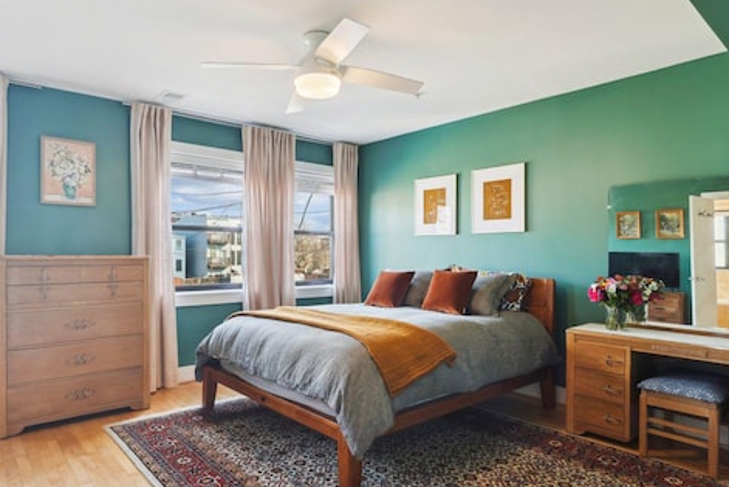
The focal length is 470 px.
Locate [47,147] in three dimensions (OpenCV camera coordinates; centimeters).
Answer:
(-255, -77, 355)

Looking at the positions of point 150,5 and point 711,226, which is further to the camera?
point 711,226

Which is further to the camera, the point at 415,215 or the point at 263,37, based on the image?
the point at 415,215

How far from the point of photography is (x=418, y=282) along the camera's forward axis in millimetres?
4329

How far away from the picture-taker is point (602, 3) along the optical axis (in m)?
2.64

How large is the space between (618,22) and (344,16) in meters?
1.56

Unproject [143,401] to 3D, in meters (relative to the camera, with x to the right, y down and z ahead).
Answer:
(-1.74, 1.24, 3.48)

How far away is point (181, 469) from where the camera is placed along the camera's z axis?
2.51m

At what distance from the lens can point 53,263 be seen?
3.12 metres

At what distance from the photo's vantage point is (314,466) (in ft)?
8.53

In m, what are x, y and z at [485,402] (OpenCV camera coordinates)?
(0.98, 1.32, 3.94)

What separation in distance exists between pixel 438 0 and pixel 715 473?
115 inches

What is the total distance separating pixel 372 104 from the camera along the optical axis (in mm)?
4212

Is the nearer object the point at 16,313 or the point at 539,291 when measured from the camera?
the point at 16,313

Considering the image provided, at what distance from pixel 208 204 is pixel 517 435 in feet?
11.2

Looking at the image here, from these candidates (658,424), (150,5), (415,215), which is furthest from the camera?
(415,215)

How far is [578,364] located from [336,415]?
182cm

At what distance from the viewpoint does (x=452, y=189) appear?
15.9ft

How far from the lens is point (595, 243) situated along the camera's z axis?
12.9 ft

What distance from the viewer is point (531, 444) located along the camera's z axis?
10.00 ft

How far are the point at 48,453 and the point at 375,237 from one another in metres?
3.88

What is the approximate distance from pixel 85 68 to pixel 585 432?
4311 millimetres

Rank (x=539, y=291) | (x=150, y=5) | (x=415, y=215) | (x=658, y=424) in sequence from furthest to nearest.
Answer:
(x=415, y=215), (x=539, y=291), (x=658, y=424), (x=150, y=5)
